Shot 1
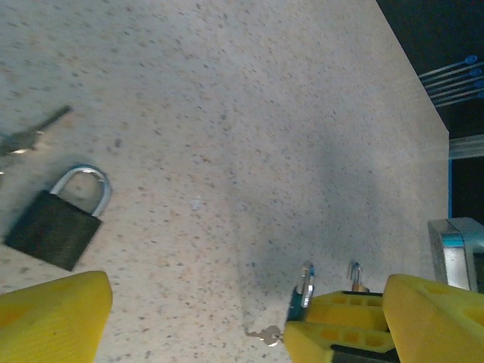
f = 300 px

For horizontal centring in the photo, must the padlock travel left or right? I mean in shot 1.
right
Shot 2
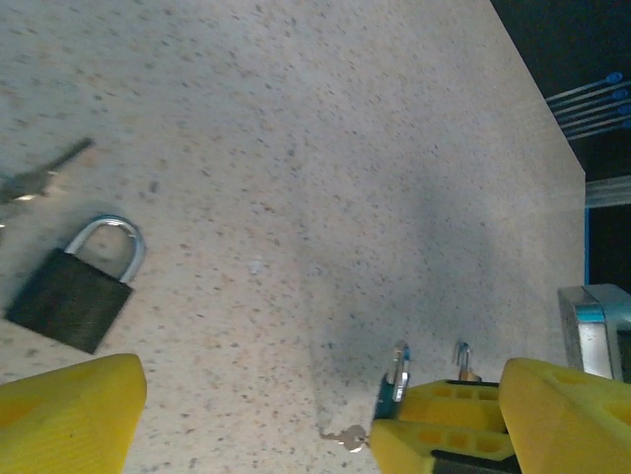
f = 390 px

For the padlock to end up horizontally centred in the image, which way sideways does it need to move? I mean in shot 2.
right
